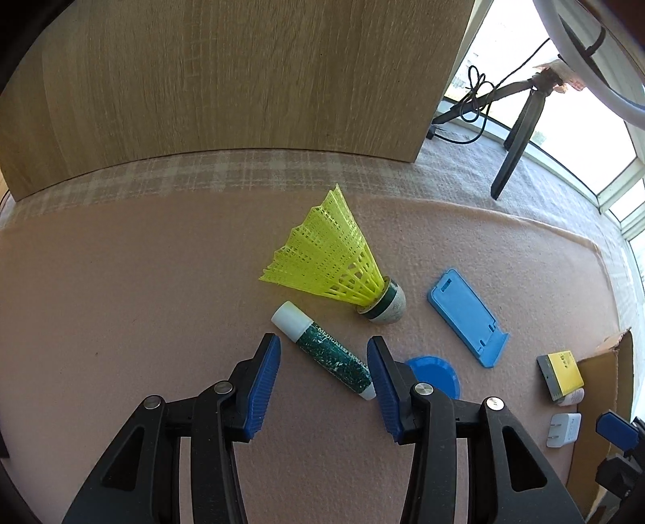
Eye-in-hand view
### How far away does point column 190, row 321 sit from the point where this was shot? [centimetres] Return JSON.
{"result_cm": 12.9}

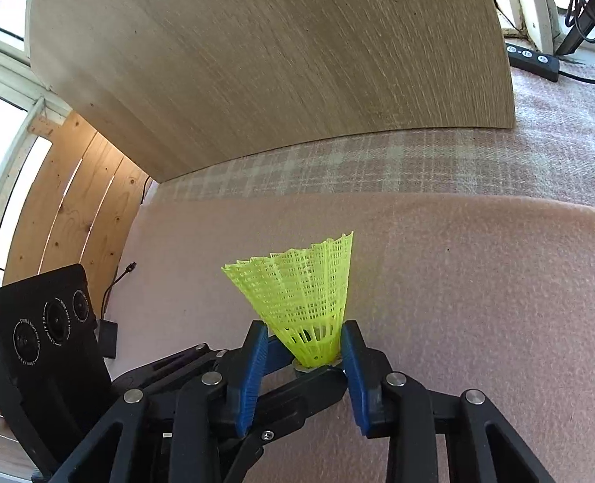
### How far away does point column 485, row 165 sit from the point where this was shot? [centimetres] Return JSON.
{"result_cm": 12.3}

